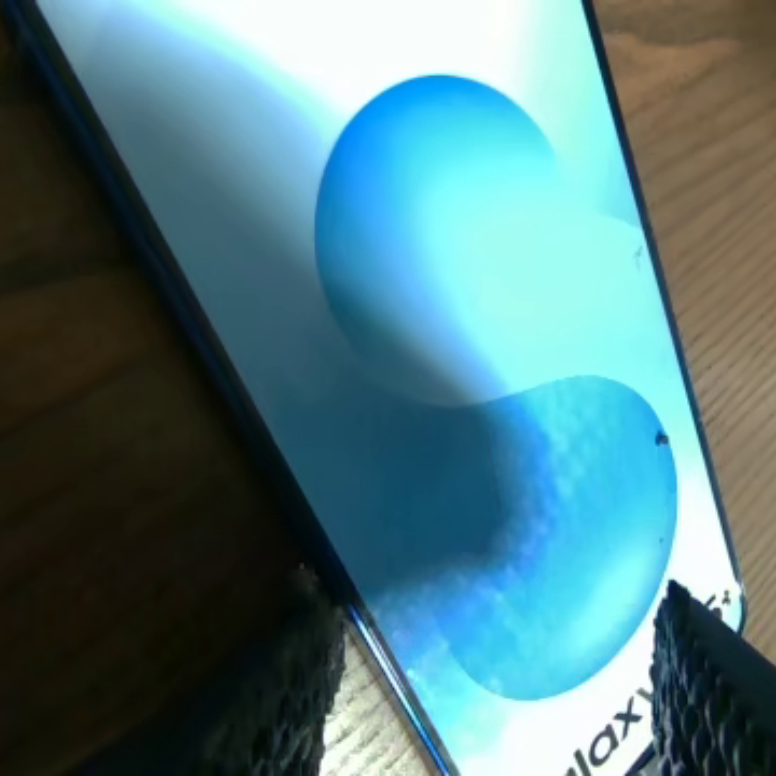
Operator: How far are the pincers' tips from the phone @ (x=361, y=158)?
(A) 3.3 cm
(B) 6.5 cm
Robot: (B)
